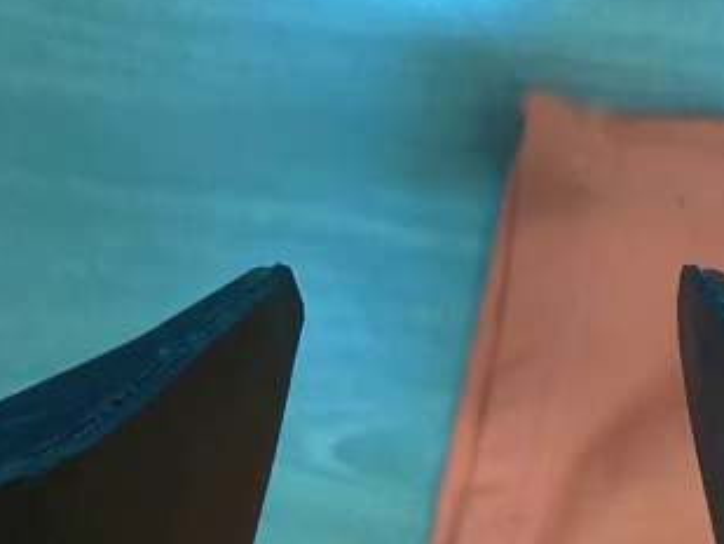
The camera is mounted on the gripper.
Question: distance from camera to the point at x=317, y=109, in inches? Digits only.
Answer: 8.1

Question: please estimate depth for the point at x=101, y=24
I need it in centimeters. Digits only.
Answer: 21.0

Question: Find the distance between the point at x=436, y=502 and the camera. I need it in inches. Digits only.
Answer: 9.2

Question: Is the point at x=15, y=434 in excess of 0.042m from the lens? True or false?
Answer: True.

